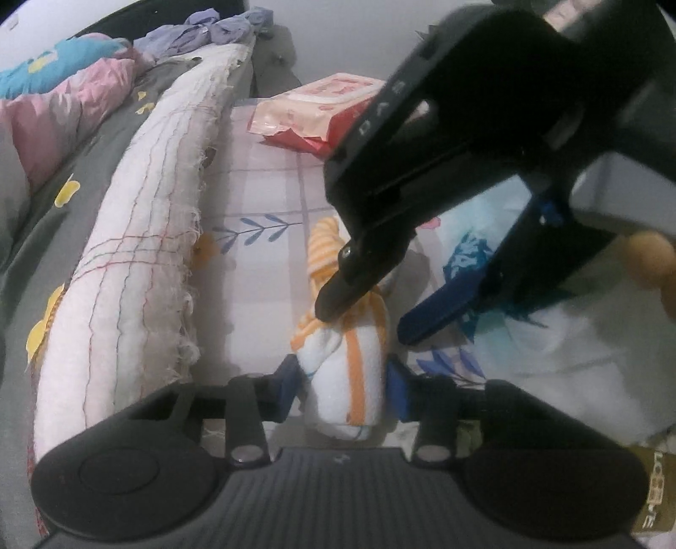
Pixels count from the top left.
* **lens-to-spot at [276, 56] distance:** 135cm
* **the spot at [161, 334] camera range:** 14cm
* **the spot at [424, 473] depth:** 5cm
* **the spot at [465, 266] z distance from camera:** 19cm
* **viewer distance to the spot at [460, 310]:** 15cm
* **viewer distance to the spot at [295, 44]:** 132cm
* **sensor-to-spot at [483, 234] distance:** 19cm
